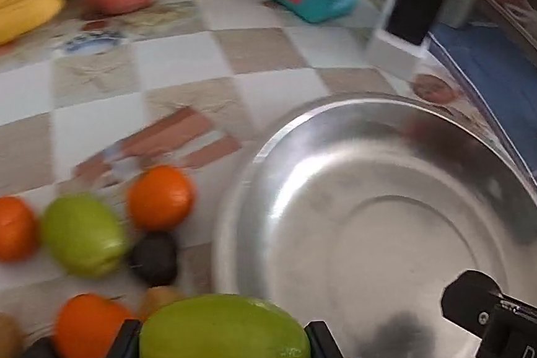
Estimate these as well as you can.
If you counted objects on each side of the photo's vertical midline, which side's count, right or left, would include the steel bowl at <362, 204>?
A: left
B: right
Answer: B
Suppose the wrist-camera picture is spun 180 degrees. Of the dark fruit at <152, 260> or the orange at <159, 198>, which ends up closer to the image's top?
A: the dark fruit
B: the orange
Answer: A
